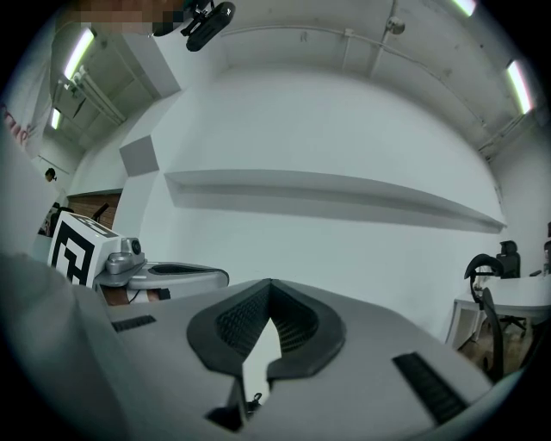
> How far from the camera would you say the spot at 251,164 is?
55 centimetres
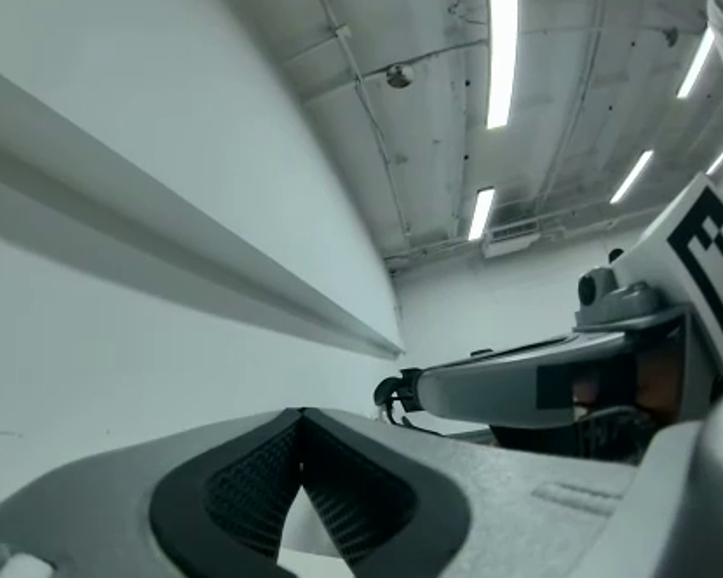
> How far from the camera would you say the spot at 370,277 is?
243 centimetres
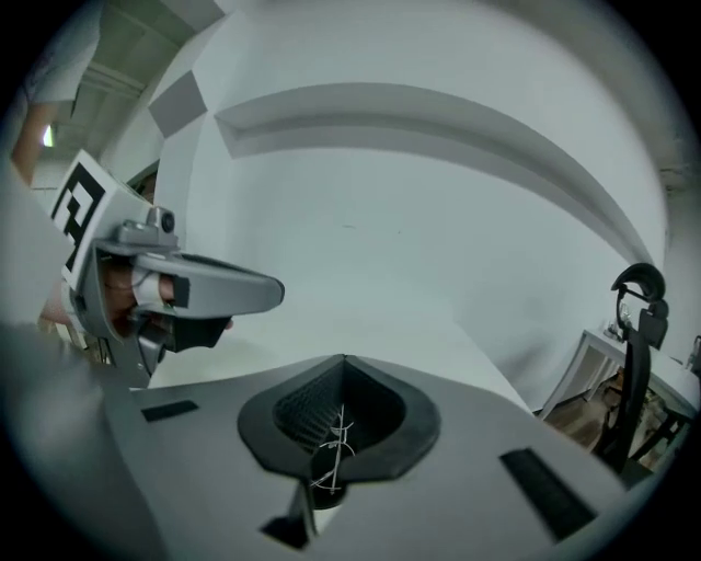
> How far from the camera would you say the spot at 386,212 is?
54 centimetres
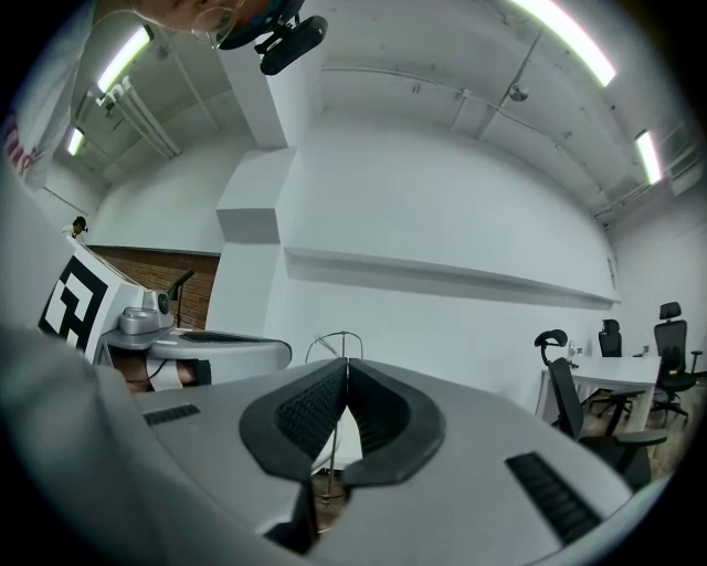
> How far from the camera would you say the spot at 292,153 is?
86 centimetres
